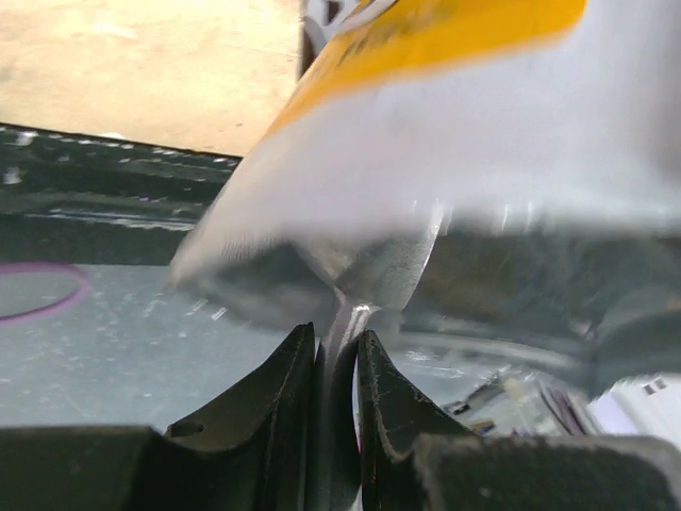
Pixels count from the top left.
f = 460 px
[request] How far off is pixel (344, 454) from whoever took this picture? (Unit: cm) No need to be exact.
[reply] 11 cm
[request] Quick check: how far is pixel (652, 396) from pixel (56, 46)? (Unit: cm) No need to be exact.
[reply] 50 cm
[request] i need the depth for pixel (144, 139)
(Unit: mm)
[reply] 294 mm
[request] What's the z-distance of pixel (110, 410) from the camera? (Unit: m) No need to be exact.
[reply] 0.53 m
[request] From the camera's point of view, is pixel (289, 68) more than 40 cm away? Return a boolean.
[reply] false
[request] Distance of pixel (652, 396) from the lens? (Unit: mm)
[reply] 381 mm
